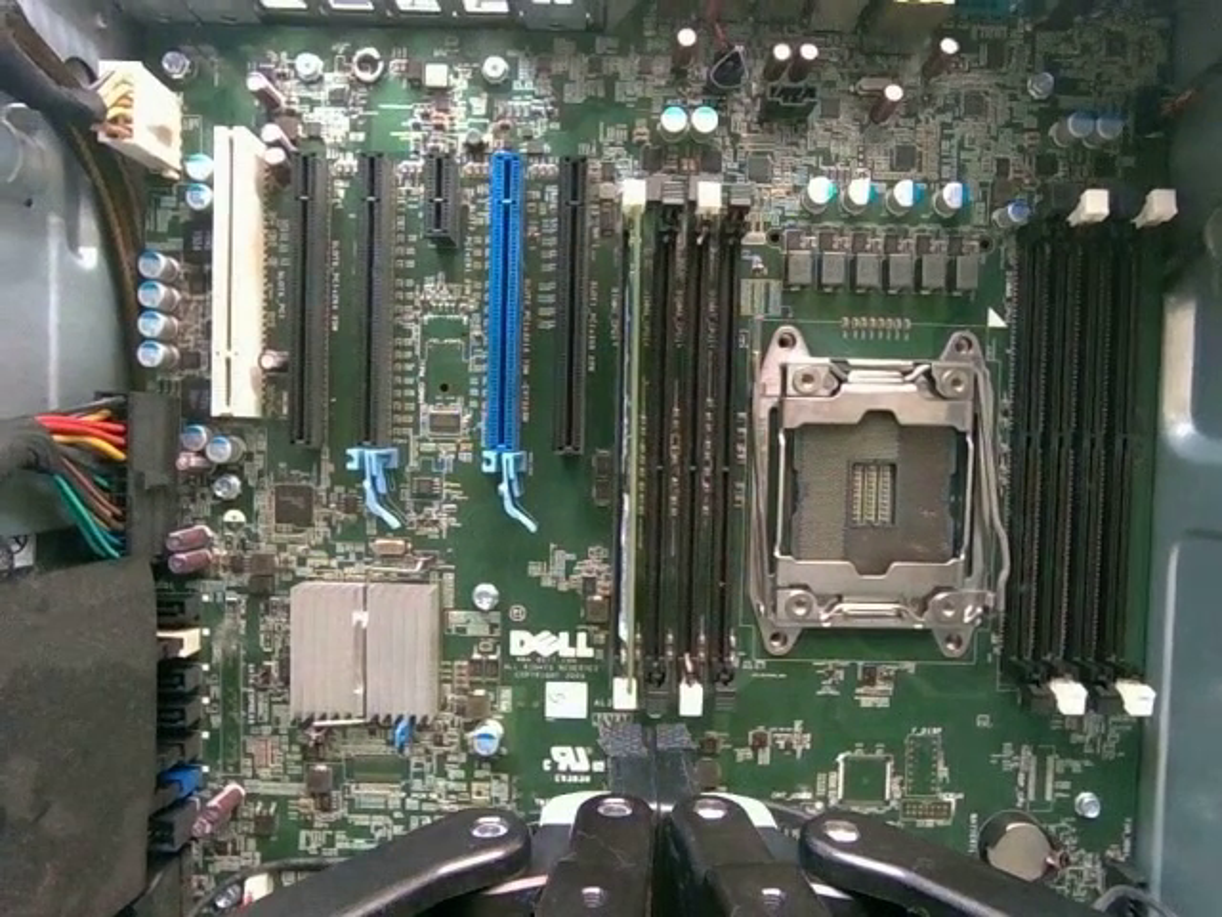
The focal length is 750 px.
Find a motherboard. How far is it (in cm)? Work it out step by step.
Location: (655, 383)
Endpoints: (182, 437), (1150, 452)
Span in the image = √((1150 - 182)² + (452 - 437)²) = 968 px
Physical span ≈ 30.5 cm
Depth = focal length × physical span / span in the image = 750 × 30.5 / 968 = 23.6 cm
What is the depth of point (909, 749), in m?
0.242
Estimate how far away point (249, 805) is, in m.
0.242
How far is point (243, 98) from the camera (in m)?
0.235
